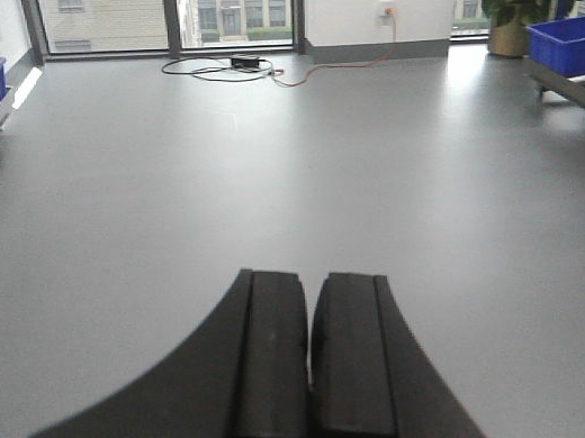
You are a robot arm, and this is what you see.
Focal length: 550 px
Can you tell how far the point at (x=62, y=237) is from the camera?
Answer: ~182.1 centimeters
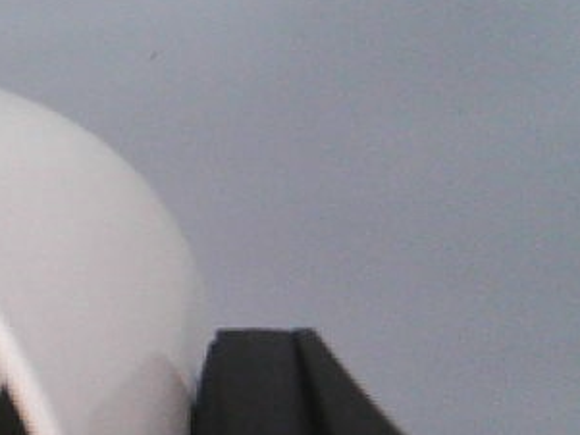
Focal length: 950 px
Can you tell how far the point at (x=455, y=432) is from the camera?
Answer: ~119.3 centimeters
